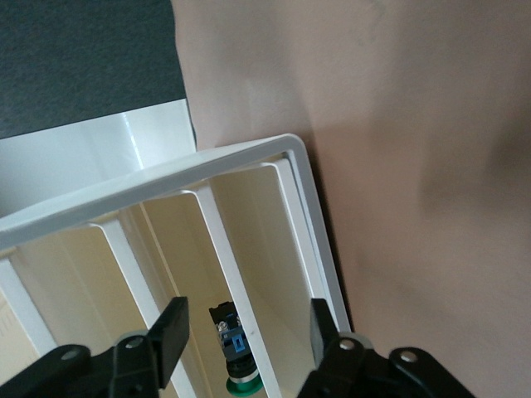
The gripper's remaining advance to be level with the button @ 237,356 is 105 mm.
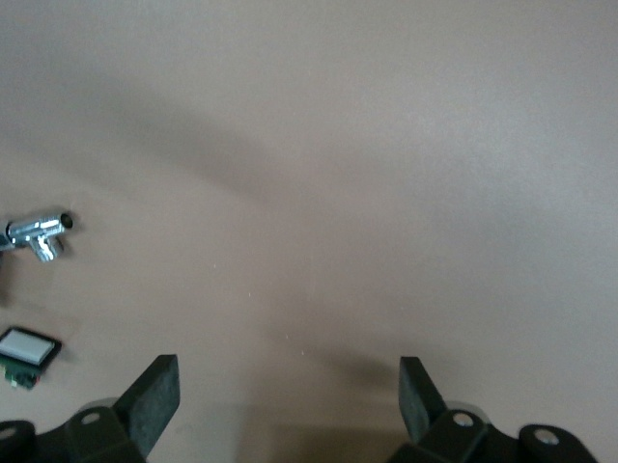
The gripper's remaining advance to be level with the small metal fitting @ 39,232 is 146 mm.
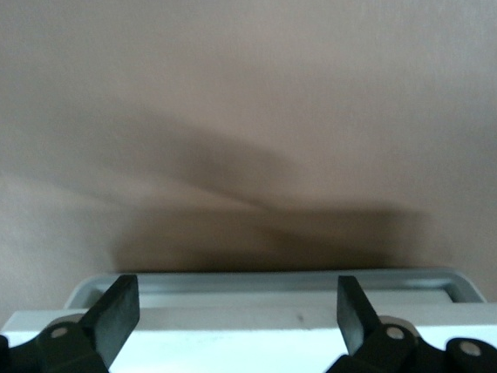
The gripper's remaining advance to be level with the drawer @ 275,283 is 80 mm.
